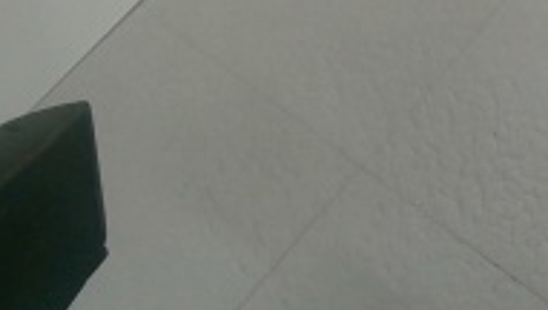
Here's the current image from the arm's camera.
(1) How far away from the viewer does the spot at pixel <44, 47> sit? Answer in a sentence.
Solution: From where the picture was taken, the spot at pixel <44, 47> is about 9.0in away.
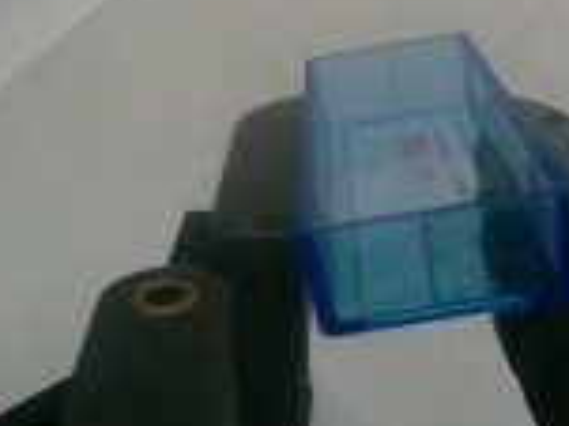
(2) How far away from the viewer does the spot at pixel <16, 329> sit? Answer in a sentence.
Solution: From where the picture was taken, the spot at pixel <16, 329> is about 8.0in away.
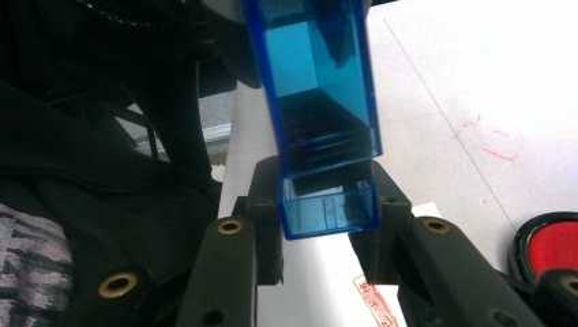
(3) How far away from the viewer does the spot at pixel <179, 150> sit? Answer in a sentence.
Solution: From where the picture was taken, the spot at pixel <179, 150> is about 17.6in away.
